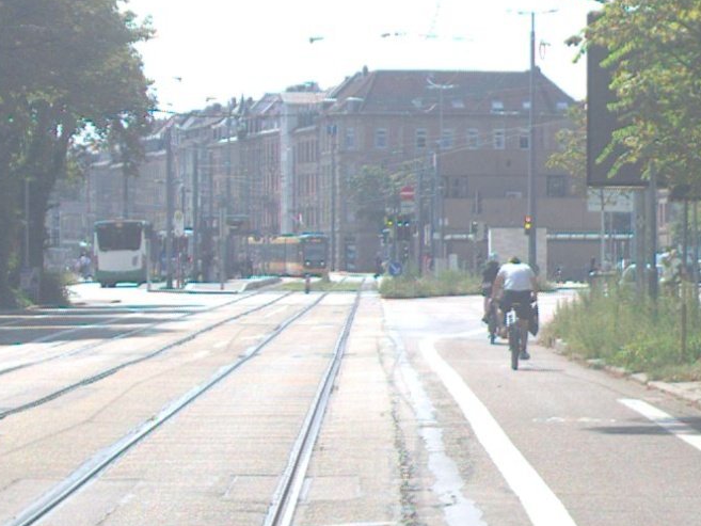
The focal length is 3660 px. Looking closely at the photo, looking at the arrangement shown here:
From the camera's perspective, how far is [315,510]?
72.8 feet

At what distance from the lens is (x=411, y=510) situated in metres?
21.7

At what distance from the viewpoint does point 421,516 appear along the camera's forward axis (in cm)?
2130

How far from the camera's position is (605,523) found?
69.0 ft

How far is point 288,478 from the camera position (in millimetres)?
25121
